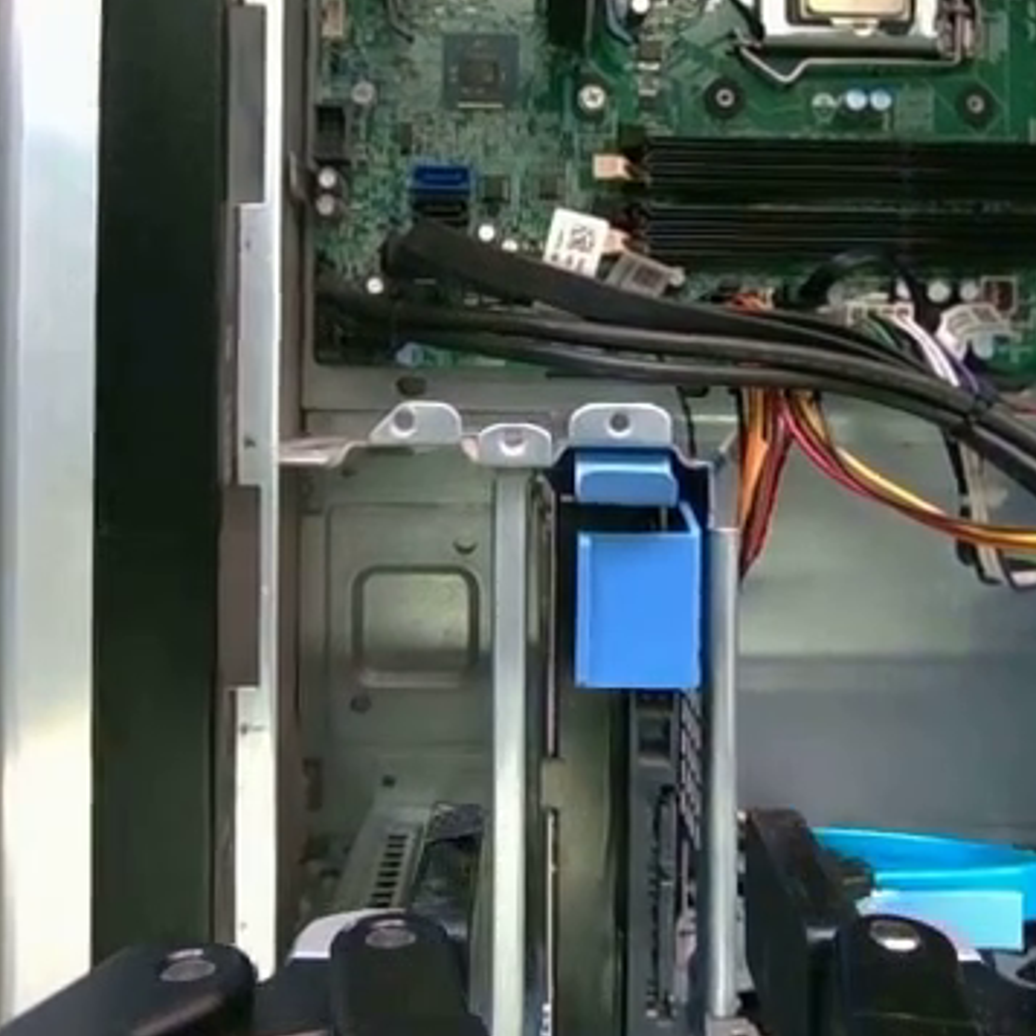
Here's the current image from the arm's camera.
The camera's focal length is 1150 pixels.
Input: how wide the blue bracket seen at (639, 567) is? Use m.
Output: Around 0.021 m across.
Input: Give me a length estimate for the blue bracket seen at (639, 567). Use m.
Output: Roughly 0.040 m.
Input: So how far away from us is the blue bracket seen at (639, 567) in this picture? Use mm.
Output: Its depth is about 192 mm.
